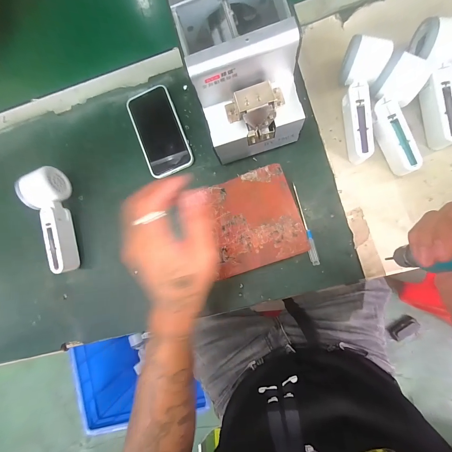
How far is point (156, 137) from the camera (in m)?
0.415
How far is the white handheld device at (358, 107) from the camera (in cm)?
35.8
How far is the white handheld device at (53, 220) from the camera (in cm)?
40.5
